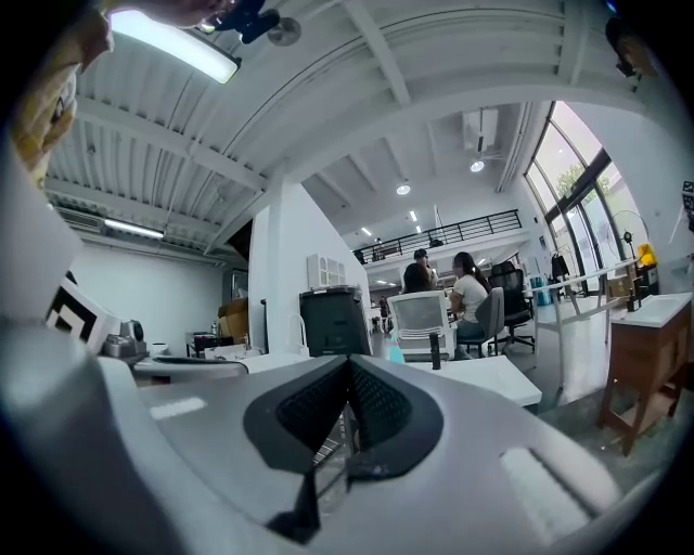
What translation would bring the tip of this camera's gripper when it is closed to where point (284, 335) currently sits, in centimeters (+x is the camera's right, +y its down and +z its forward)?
(-53.2, 45.4, 117.8)

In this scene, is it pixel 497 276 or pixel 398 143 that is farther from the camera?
pixel 398 143

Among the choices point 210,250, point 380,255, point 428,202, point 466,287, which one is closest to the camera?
point 466,287

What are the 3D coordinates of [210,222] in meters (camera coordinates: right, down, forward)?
(-2.700, -1.038, 2.572)

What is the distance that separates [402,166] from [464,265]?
16.317ft

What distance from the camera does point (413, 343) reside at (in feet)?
3.882

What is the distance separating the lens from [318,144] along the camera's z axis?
1.388 meters

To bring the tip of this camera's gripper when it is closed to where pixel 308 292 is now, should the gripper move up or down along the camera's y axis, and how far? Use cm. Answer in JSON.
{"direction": "down", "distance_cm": 10.2}

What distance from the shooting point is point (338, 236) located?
438.1 cm

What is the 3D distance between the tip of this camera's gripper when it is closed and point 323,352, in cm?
144.6

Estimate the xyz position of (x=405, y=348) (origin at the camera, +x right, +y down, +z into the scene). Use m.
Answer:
(0.448, 0.579, 1.195)

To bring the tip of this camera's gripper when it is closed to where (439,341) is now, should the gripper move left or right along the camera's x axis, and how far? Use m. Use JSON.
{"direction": "right", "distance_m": 0.692}

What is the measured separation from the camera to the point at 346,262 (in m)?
4.402

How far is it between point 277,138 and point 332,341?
2.117 meters

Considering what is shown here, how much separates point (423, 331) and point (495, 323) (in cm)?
59.8

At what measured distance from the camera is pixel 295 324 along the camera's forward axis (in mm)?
1415

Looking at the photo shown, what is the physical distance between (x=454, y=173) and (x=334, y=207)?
16.344 ft

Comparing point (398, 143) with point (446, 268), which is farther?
point (446, 268)

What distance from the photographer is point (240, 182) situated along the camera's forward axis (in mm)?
1593

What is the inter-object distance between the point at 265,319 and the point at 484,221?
654.8 centimetres

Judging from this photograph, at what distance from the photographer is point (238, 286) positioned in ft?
8.576

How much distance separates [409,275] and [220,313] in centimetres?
261.6

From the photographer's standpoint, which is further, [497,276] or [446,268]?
[446,268]

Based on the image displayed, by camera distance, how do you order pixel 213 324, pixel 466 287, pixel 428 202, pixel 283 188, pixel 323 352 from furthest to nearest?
1. pixel 428 202
2. pixel 213 324
3. pixel 283 188
4. pixel 323 352
5. pixel 466 287

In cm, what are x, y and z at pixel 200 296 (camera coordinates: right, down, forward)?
(-366.5, 51.8, 320.8)

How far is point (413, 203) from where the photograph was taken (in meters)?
5.601

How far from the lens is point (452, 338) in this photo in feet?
3.409
